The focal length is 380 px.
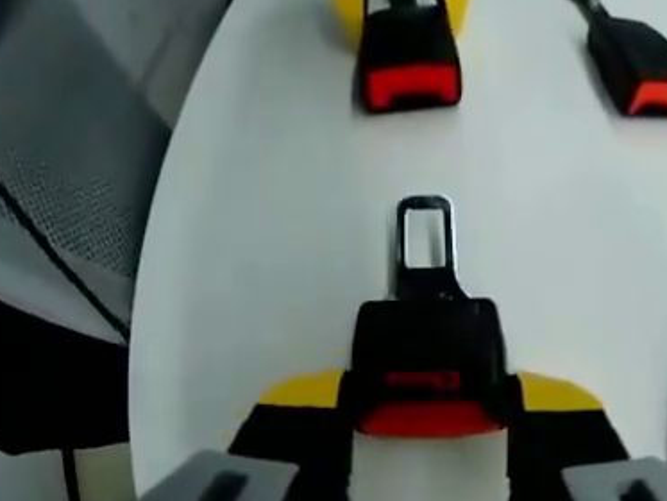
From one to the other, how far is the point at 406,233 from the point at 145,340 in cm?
13.8

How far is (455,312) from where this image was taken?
4.76 inches

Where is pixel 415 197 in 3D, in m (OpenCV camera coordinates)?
(0.034, -0.022, 0.151)

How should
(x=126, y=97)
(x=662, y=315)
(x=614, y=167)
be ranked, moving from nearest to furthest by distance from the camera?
(x=662, y=315)
(x=614, y=167)
(x=126, y=97)

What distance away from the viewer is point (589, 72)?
0.16 meters

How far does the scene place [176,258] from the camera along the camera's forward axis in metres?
0.18

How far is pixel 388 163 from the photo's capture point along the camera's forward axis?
17.2cm

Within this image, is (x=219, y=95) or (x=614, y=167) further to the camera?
(x=219, y=95)

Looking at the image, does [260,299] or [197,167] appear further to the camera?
[197,167]

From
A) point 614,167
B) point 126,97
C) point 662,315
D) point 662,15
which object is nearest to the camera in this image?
point 662,315

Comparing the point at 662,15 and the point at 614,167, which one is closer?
the point at 614,167

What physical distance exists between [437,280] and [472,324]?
0.03m

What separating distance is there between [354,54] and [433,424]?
0.20 meters

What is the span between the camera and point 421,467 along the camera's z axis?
119 millimetres

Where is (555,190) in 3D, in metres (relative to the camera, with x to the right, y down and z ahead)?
(0.096, -0.025, 0.143)

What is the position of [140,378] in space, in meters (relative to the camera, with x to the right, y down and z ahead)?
(-0.099, 0.064, 0.164)

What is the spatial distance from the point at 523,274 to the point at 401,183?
67mm

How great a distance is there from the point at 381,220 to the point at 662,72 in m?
0.16

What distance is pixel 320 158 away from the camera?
0.602ft

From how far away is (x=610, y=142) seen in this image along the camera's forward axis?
14.4cm

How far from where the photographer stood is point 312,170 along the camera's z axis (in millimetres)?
182

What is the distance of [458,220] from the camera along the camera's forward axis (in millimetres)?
151

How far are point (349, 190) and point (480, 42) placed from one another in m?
0.13
